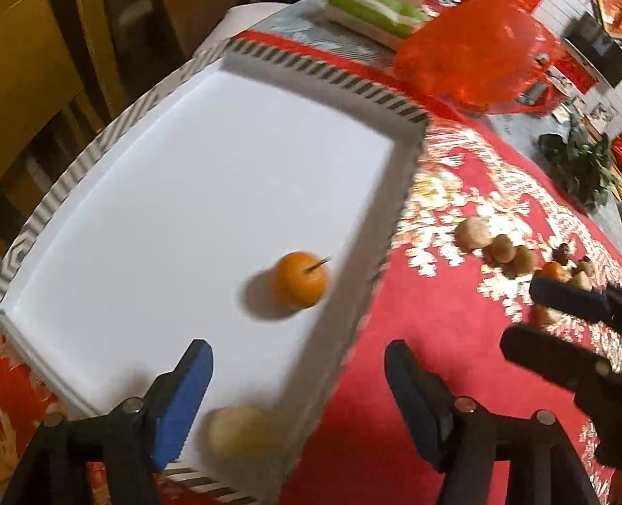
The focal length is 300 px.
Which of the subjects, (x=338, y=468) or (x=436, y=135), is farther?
(x=436, y=135)

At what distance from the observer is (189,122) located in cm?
22.9

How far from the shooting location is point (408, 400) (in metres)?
0.09

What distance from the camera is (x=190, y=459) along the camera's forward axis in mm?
129

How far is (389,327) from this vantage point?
0.635 ft

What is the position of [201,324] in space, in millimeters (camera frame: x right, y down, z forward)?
(-66, 43, 168)

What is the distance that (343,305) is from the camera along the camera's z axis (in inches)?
7.47

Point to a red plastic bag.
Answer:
[471, 50]

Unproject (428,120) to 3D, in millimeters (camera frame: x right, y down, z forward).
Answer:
(109, -123, 243)

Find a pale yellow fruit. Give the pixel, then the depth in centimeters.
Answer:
(240, 431), 13.3 centimeters

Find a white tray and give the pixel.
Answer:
(326,69)

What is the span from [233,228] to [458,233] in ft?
0.61

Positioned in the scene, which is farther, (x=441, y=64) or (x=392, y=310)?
(x=441, y=64)

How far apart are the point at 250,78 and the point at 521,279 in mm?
337

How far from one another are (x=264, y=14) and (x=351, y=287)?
0.79 metres

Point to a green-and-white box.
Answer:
(374, 10)

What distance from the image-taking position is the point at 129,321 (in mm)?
158

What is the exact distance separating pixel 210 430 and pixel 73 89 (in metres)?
0.63

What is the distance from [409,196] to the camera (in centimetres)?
19.5

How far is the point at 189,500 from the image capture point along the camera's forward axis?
4.79 inches

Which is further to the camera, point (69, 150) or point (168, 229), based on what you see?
point (69, 150)

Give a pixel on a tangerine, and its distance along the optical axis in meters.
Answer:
(301, 285), 0.160 meters

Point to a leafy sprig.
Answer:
(578, 161)
